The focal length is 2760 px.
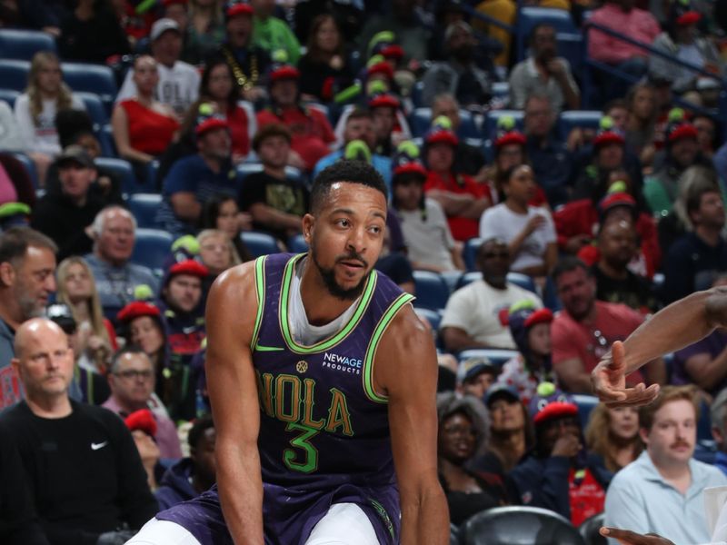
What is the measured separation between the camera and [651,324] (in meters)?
7.25

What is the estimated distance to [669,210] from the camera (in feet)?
68.8

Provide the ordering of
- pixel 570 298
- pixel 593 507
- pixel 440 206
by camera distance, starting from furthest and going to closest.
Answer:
1. pixel 440 206
2. pixel 570 298
3. pixel 593 507

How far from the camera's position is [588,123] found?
931 inches

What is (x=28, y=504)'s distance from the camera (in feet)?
32.9

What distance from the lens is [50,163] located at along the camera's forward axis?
17.9 metres

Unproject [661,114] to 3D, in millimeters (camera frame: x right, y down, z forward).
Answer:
(2616, -1386, 24250)

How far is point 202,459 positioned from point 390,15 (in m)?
13.1

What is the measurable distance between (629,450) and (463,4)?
12472 millimetres

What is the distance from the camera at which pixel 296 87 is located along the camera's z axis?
21437 millimetres

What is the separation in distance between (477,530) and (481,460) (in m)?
3.86

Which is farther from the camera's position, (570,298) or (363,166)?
(570,298)

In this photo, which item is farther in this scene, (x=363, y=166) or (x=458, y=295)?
(x=458, y=295)

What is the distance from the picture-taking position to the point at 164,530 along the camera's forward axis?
7410mm

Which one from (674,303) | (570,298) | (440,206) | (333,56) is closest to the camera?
(674,303)

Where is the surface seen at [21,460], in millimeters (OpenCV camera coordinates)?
(-1253, 690, 10102)

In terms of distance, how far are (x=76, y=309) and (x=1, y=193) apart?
2234 mm

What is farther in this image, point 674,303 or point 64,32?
point 64,32

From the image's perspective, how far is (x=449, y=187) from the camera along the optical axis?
20.6 metres

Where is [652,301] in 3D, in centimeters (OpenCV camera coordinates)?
(187, 19, 1786)

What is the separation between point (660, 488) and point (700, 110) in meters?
13.2

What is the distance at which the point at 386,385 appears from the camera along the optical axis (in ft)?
25.3

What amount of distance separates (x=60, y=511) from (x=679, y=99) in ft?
49.1
